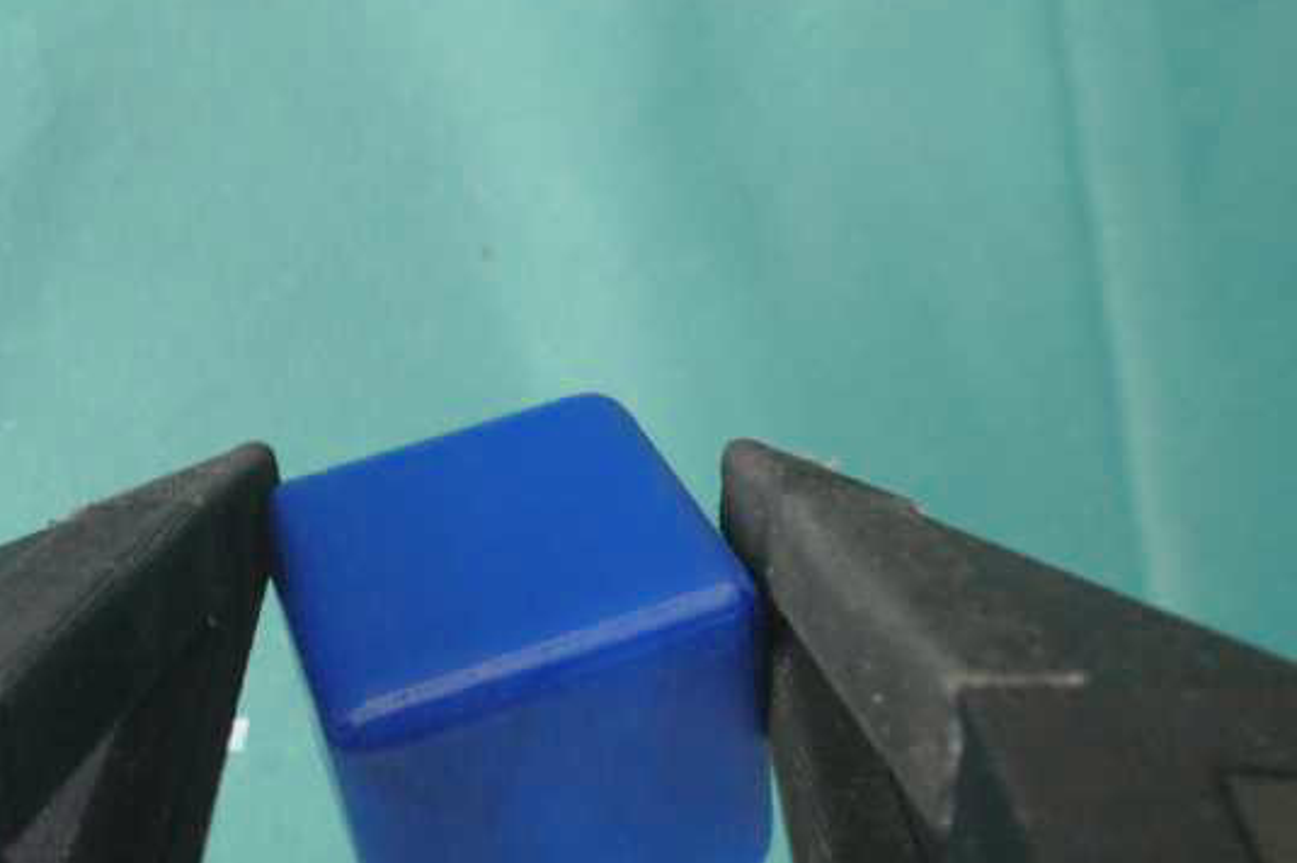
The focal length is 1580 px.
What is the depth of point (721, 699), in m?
0.119
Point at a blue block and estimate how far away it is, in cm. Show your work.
Position in the image: (529, 626)
Endpoints: (324, 743), (759, 613)
Span in the image = sqrt((759 - 324)**2 + (743 - 613)**2) = 454 px
Actual span ~ 3.3 cm
Distance = focal length * actual span / span in the image = 1580 * 3.3 / 454 = 11.5 cm
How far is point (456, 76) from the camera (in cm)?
31.3
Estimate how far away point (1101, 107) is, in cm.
32.3
